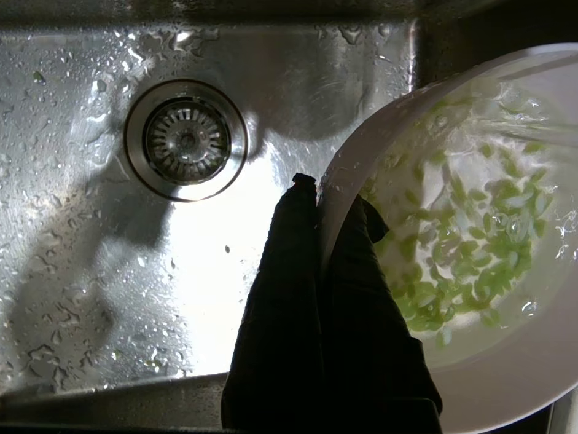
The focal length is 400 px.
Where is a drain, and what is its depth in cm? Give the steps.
Pixel: (186, 139)
Edge pixels: (125, 140), (246, 140)
Size in the image = 246 - 125 = 121 px
Physical size ~ 11.5 cm
Distance from the camera = focal length * physical size / size in the image = 400 * 11.5 / 121 = 38.0 cm
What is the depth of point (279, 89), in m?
0.39
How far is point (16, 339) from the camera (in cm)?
42.1
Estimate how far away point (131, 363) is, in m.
0.45
